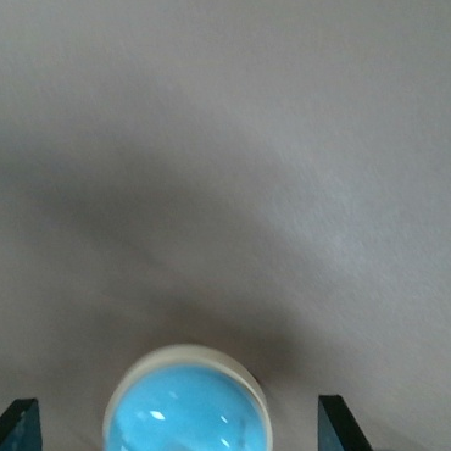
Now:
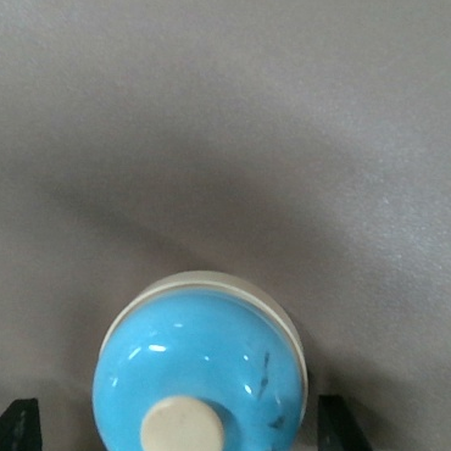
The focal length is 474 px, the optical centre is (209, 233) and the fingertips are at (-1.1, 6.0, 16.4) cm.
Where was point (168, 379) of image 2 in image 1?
[166, 439]
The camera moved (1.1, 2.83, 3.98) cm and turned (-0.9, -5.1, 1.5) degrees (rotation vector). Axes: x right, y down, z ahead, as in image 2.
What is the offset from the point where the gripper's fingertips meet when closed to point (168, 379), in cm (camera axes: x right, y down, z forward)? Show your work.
In image 1: (166, 439)
Lens distortion: small
Corrected for the turn = (166, 439) rotated by (0.9, 5.1, -1.5) degrees = (214, 430)
Shift in y = 430 − 379 = 51 px
Pixels from centre = 430 − 233 = 197 px
Depth = (focal length × move down − pixels from centre × move ahead) ÷ shift = (474 × 2.83 − 197 × 3.98) ÷ 51 = (1341.42 − 784.06) ÷ 51 = 557.36 ÷ 51 = 10.9 cm
Right of the camera = (x − centre x) × depth ÷ focal length = (168 − 209) × 10.9 ÷ 474 = -0.9 cm
Down from the camera = (y − centre y) × depth ÷ focal length = (379 − 233) × 10.9 ÷ 474 = 3.4 cm
Offset = (right, down, depth) − fingertips = (-0.9, 3.4, 10.9) − (-1.1, 6.0, 16.4) = (0.2, -2.6, -5.5) cm
Would the fingertips close on that exact spot? no
